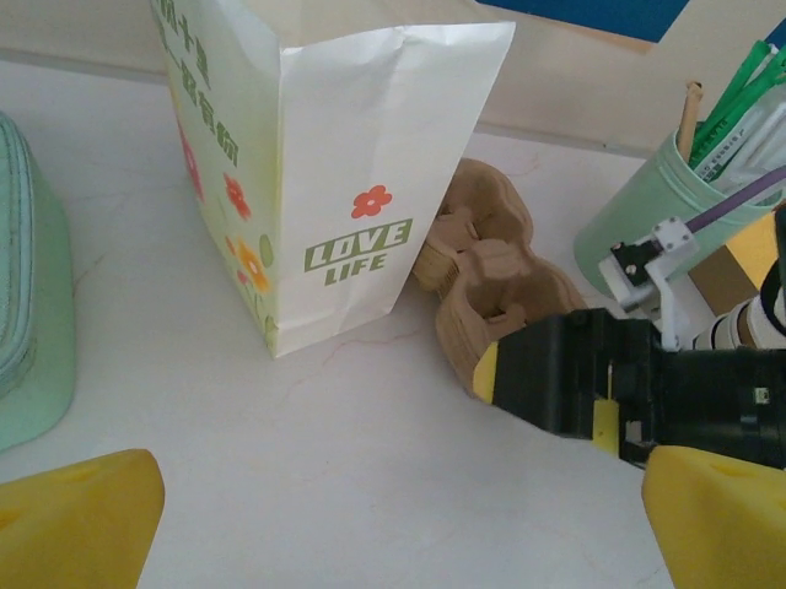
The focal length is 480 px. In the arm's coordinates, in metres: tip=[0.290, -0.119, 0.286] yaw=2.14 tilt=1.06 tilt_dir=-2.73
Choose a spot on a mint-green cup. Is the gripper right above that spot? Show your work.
Mint-green cup: pixel (665, 189)
Spot straight below the gripper: (290, 570)
Error right in the image ≈ 0.270 m
Error up in the image ≈ 0.276 m
Image right, in the arm's axes = (cos(yaw), sin(yaw)) = (cos(2.14), sin(2.14)) = (-0.539, 0.842)
Image up, in the arm's axes = (-sin(yaw), cos(yaw)) = (-0.842, -0.539)
Move = error right × image right + error up × image up = 0.270 × (-0.539, 0.842) + 0.276 × (-0.842, -0.539) = (-0.378, 0.079) m
New position = tip + move = (0.290, -0.119) + (-0.378, 0.079) = (-0.088, -0.040) m
Distance to move = √((-0.378)² + 0.079²) = 0.386 m
Lined up (within 0.02 m)? 0.386 ≥ 0.02, so no
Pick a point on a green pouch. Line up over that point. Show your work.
Green pouch: pixel (37, 301)
Spot straight below the gripper: (290, 570)
Error right in the image ≈ -0.172 m
Error up in the image ≈ 0.132 m
Image right, in the arm's axes = (cos(yaw), sin(yaw)) = (cos(2.14), sin(2.14)) = (-0.539, 0.842)
Image up, in the arm's axes = (-sin(yaw), cos(yaw)) = (-0.842, -0.539)
Move = error right × image right + error up × image up = -0.172 × (-0.539, 0.842) + 0.132 × (-0.842, -0.539) = (-0.018, -0.216) m
New position = tip + move = (0.290, -0.119) + (-0.018, -0.216) = (0.272, -0.335) m
Distance to move = √((-0.018)² + (-0.216)²) = 0.217 m
Lined up before moving (within 0.02 m)? 0.217 ≥ 0.02, so no
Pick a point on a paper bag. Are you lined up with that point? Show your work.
Paper bag: pixel (323, 146)
Spot straight below the gripper: (290, 570)
Error right in the image ≈ -0.020 m (as if seen from straight overhead; perspective puts the point's pixel right of the landing spot)
Error up in the image ≈ 0.149 m
Image right, in the arm's axes = (cos(yaw), sin(yaw)) = (cos(2.14), sin(2.14)) = (-0.539, 0.842)
Image up, in the arm's axes = (-sin(yaw), cos(yaw)) = (-0.842, -0.539)
Move = error right × image right + error up × image up = -0.020 × (-0.539, 0.842) + 0.149 × (-0.842, -0.539) = (-0.115, -0.097) m
New position = tip + move = (0.290, -0.119) + (-0.115, -0.097) = (0.175, -0.216) m
Distance to move = √((-0.115)² + (-0.097)²) = 0.150 m
Lined up (within 0.02 m)? 0.150 ≥ 0.02, so no
